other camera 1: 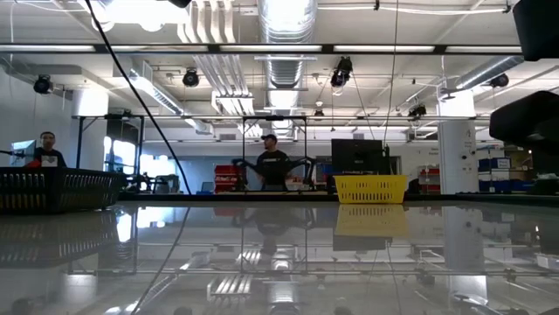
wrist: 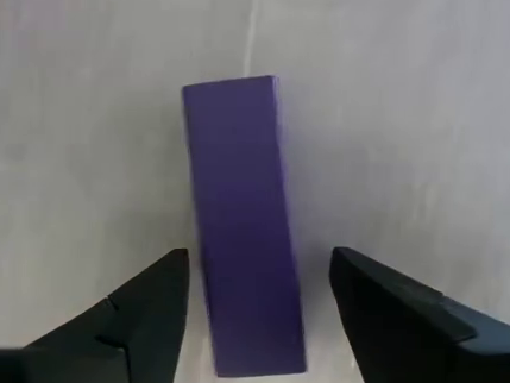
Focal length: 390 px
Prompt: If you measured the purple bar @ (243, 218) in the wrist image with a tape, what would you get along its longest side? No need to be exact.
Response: about 7 cm

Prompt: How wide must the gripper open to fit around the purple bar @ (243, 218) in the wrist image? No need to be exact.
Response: about 2 cm

